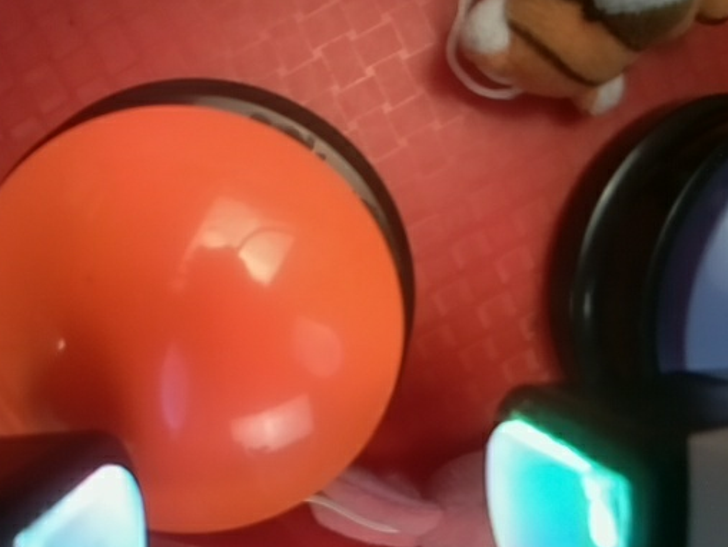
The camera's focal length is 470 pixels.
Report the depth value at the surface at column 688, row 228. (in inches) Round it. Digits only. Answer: 4
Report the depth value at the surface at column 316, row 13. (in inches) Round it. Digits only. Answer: 4
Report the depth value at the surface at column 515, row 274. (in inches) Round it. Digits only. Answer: 4
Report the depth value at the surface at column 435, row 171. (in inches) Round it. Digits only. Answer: 4
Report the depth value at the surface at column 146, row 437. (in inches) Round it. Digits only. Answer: 3
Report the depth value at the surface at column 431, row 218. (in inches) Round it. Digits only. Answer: 4
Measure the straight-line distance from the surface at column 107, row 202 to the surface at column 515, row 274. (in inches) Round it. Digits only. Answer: 3
